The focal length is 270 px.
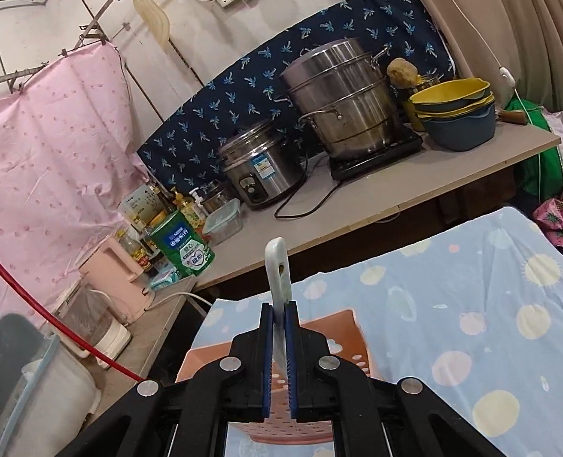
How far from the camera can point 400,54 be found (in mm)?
754

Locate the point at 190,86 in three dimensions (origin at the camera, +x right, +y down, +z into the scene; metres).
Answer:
(-0.425, -0.675, 1.075)

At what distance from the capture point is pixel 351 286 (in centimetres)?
42.3

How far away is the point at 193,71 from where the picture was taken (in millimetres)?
1034

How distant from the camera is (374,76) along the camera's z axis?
1.950 ft

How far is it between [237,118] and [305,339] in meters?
1.088

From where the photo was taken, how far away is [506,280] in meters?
0.259

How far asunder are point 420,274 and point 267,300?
293 millimetres

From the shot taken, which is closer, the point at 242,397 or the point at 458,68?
the point at 242,397

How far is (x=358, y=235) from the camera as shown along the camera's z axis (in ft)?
2.063

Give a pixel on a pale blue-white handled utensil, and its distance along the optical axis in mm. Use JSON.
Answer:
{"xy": [278, 270], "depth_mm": 111}

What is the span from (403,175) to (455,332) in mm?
435

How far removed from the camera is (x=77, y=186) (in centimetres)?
84.1

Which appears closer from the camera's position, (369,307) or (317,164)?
(369,307)

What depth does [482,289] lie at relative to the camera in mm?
275

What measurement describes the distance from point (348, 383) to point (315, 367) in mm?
12

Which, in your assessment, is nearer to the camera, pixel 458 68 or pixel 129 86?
pixel 458 68

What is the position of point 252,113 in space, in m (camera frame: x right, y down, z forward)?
(-0.118, -0.473, 1.017)
